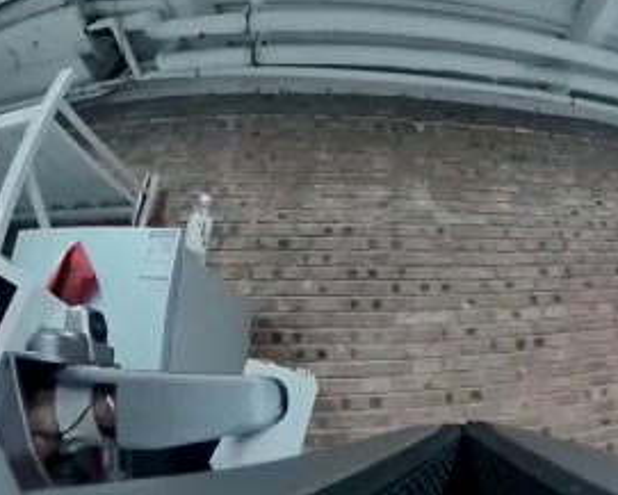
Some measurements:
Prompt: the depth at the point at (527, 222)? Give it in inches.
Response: 48.6 in

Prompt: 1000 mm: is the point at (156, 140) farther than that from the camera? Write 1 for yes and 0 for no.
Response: 1

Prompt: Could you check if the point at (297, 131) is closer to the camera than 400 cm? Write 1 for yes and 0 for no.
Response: 1

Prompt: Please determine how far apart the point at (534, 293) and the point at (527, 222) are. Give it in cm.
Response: 32.1 cm

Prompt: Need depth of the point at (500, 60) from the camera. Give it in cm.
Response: 125.6 cm

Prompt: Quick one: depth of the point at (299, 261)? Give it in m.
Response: 1.364 m

